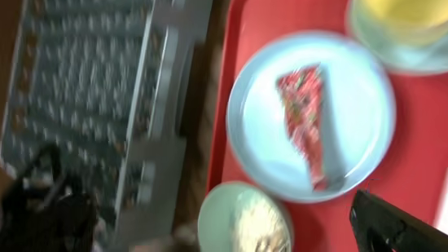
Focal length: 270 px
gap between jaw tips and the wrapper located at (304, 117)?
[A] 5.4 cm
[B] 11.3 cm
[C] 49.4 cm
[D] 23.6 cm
D
